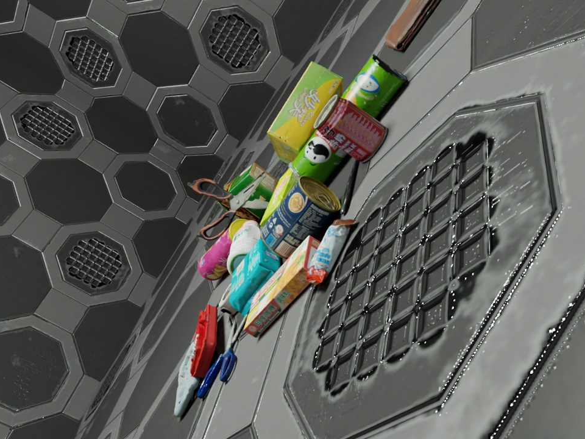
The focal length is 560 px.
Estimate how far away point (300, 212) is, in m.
0.810
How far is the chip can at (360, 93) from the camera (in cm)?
94.1
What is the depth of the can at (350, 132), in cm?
84.4
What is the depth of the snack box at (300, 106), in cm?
108.7
